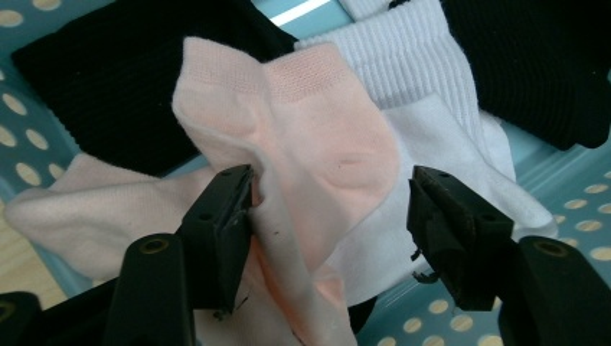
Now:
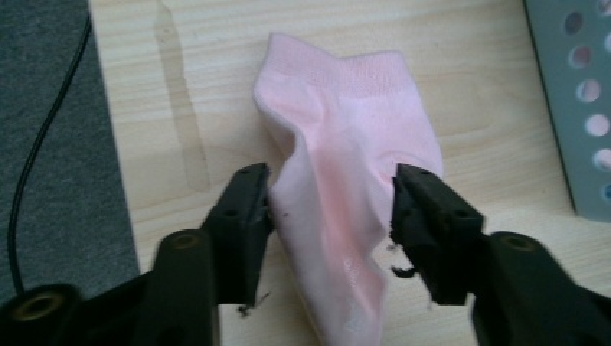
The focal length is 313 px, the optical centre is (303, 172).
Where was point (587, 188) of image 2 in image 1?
out of view
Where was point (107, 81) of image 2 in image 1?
out of view
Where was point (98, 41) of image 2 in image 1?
out of view
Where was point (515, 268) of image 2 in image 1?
on the gripper
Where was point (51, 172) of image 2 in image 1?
out of view
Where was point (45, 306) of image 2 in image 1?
on the gripper
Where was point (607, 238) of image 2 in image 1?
out of view
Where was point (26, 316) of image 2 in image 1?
on the gripper
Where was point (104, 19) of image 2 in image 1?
out of view
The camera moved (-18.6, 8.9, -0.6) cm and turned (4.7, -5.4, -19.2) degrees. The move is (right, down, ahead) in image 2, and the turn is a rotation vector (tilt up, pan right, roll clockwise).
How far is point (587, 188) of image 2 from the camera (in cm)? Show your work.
In image 1: out of view, so can't triangulate
Depth ~ 14.3 cm
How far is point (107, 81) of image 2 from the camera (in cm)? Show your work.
In image 1: out of view, so can't triangulate
Depth ~ 13.8 cm
